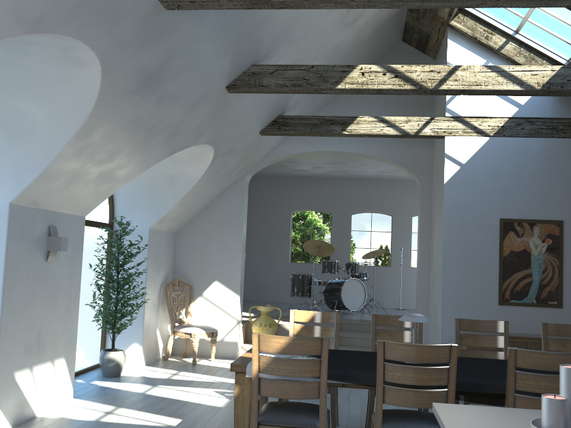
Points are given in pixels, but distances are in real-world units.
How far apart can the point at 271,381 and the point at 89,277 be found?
4471 millimetres

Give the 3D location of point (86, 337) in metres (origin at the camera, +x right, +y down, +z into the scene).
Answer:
(-2.43, 1.51, 7.40)

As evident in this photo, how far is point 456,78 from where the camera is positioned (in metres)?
5.59

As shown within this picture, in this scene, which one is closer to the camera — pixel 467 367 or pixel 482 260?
pixel 467 367

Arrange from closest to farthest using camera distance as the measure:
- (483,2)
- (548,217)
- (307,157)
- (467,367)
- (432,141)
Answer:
(483,2) → (467,367) → (548,217) → (432,141) → (307,157)

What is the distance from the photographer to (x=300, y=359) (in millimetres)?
3591

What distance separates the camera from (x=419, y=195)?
8.80 m

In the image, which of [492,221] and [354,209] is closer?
[492,221]

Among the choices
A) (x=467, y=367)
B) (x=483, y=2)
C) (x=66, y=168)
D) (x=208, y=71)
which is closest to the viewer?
(x=483, y=2)

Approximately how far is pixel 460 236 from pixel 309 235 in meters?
6.98

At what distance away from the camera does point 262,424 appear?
3709 millimetres

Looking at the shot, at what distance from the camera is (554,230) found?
23.8 ft

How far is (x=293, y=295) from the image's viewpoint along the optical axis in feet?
38.5

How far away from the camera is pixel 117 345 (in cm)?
789

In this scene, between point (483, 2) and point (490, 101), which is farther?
point (490, 101)

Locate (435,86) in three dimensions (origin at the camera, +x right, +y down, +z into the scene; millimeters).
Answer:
(1392, -1180, 5605)

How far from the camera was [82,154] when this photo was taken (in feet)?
16.3

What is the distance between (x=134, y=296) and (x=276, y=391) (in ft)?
13.7

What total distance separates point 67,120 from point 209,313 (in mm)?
4928

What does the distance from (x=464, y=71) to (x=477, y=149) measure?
205cm

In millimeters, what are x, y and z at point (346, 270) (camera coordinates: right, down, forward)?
(1217, 1129, 11971)

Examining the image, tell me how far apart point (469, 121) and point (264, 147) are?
2804mm

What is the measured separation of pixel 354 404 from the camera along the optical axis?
6261 mm
